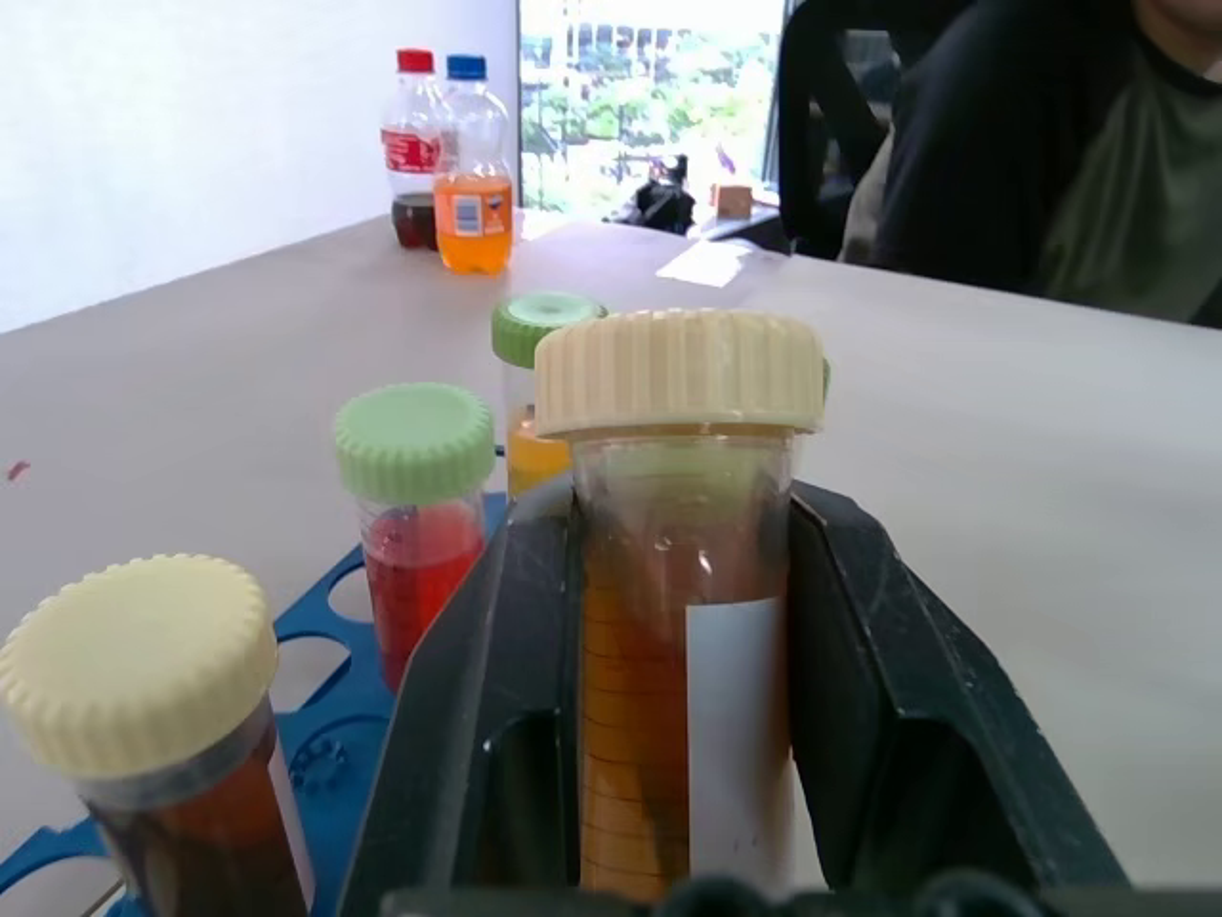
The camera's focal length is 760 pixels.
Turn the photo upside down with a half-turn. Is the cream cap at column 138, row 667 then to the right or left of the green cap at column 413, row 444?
right

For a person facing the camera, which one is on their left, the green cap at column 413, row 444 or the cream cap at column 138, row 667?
the green cap

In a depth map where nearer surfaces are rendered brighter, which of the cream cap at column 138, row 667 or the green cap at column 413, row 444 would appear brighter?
the cream cap

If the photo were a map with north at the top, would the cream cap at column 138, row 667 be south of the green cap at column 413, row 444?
yes

